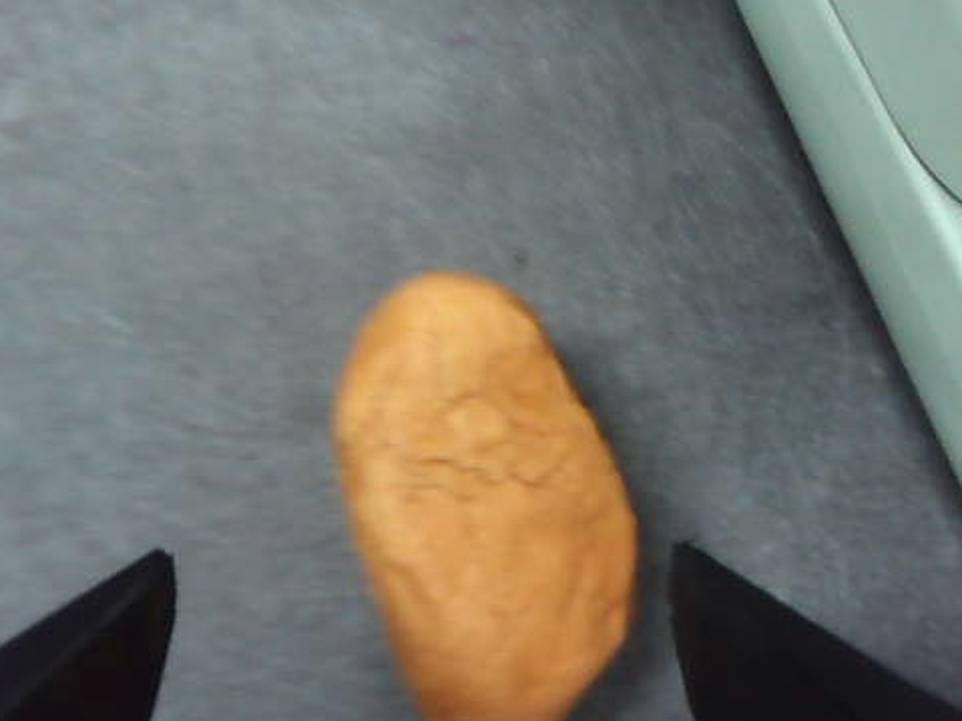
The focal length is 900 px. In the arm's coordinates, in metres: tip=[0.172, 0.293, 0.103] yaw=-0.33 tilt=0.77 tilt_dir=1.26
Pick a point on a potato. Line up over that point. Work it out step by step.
Potato: pixel (487, 501)
Going straight down, the gripper lands at: (428, 613)
Error right in the picture ≈ 0.011 m
Error up in the picture ≈ 0.018 m
Picture right, in the arm's axes = (cos(yaw), sin(yaw)) = (cos(-0.33), sin(-0.33)) = (0.946, -0.324)
Picture up, in the arm's axes = (-sin(yaw), cos(yaw)) = (0.324, 0.946)
Move = error right × picture right + error up × picture up = 0.011 × (0.946, -0.324) + 0.018 × (0.324, 0.946) = (0.016, 0.013) m
New position = tip + move = (0.172, 0.293) + (0.016, 0.013) = (0.188, 0.306) m
Distance to move = √(0.016² + 0.013²) = 0.021 m
Already lined up (within 0.02 m)? 0.021 ≥ 0.02, so no
